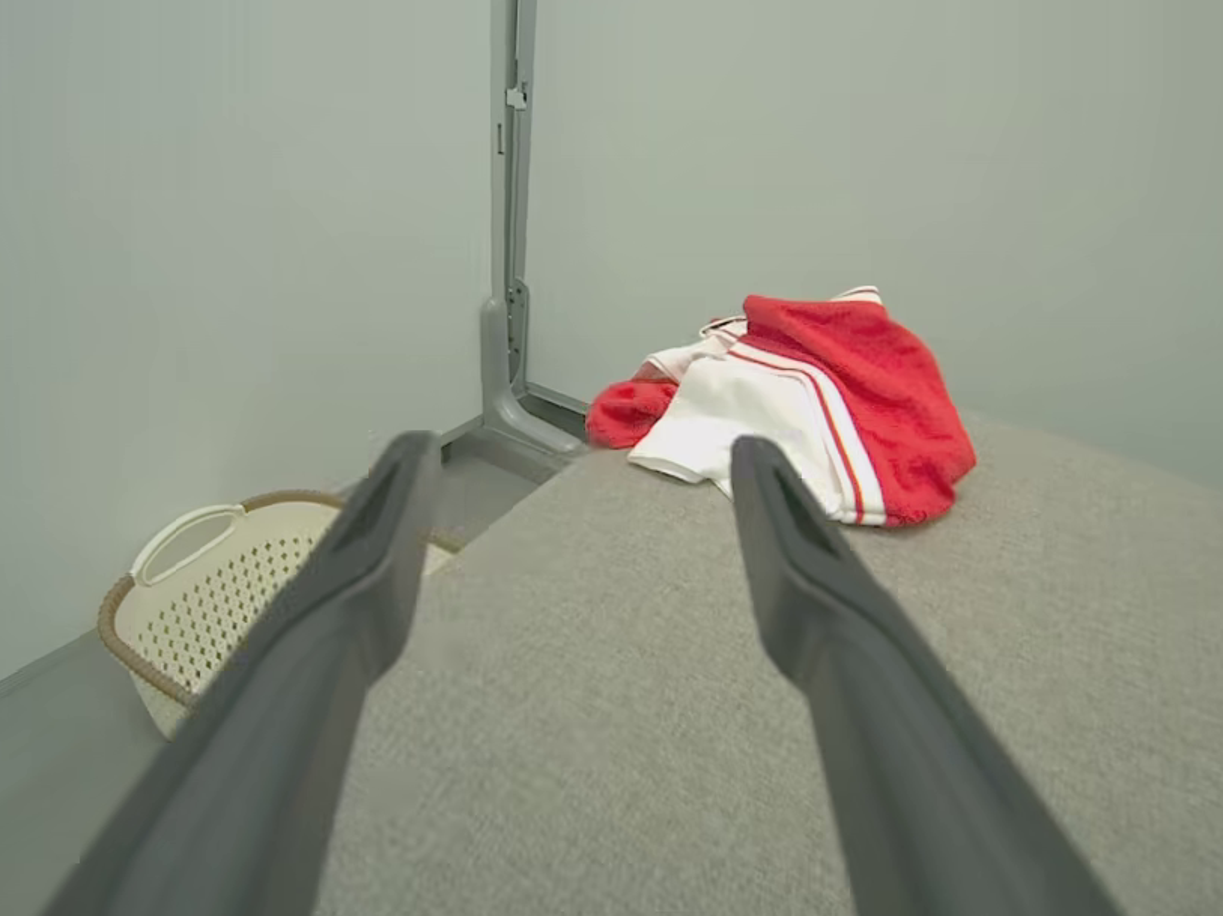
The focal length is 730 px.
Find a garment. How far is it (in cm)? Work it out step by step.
Location: (811, 376)
Endpoints: (658, 353), (967, 433)
Apparent size = sqrt((967 - 658)^2 + (433 - 353)^2) = 319 px
Real size: about 19.4 cm
Depth = focal length * real size / apparent size = 730 * 19.4 / 319 = 44.4 cm
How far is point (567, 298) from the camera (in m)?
1.051
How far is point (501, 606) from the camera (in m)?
0.328
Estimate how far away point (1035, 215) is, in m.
0.687
